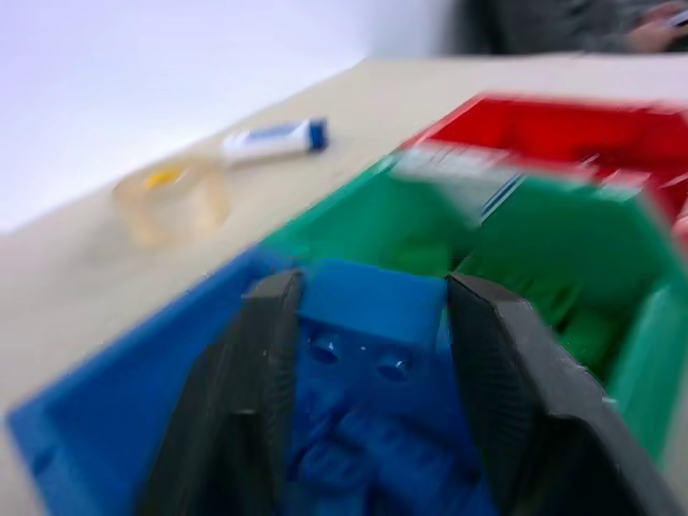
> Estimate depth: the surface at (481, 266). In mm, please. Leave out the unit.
266
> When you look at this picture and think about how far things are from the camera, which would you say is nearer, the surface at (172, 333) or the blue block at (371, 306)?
blue block at (371, 306)
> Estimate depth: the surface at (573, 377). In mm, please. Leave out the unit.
62
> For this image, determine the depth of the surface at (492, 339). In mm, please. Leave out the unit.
71
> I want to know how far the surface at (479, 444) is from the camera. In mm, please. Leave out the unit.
75
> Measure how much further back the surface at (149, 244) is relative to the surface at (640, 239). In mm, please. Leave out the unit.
204
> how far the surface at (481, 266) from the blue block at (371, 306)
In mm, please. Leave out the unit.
186
